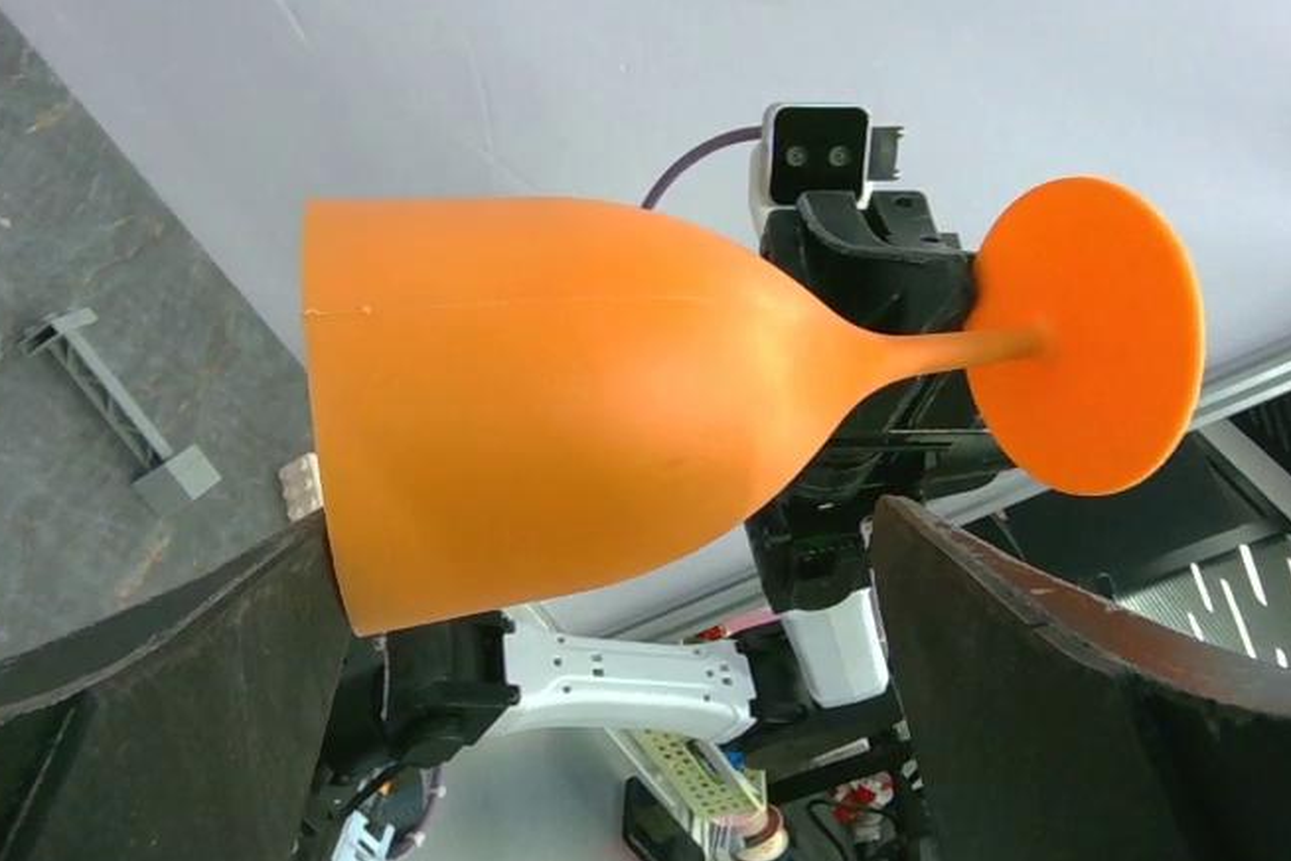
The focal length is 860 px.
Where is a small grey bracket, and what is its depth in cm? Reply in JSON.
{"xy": [180, 474], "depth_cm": 53.1}
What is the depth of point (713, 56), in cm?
64.6
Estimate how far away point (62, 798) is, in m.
0.067
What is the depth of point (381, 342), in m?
0.126
